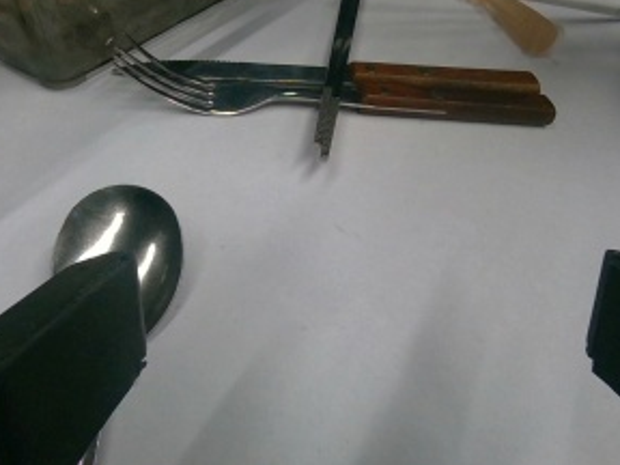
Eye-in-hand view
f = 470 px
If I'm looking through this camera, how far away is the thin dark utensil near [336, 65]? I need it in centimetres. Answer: Its depth is about 22.8 cm.
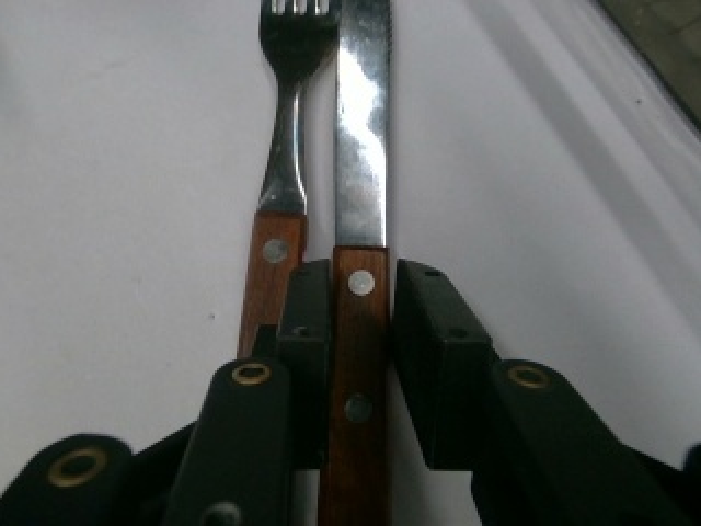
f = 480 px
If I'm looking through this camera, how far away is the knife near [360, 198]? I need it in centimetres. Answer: Its depth is about 10.2 cm.
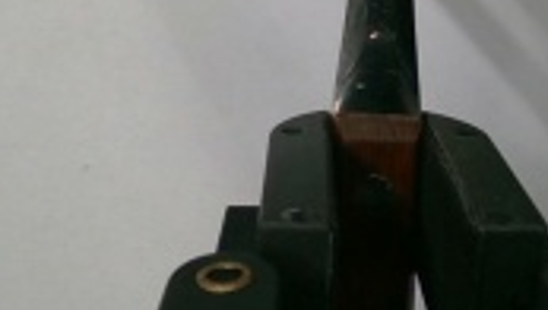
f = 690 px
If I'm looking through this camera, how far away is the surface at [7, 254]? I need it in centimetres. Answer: Its depth is about 17.9 cm.
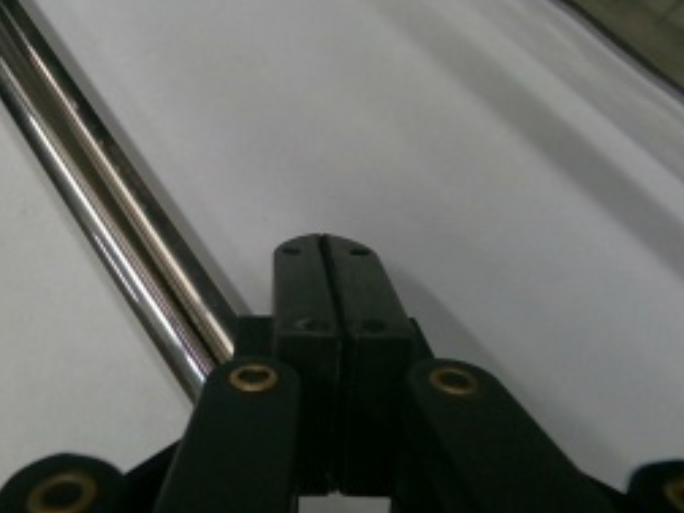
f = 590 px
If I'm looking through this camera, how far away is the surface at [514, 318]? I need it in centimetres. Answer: Its depth is about 11.6 cm.
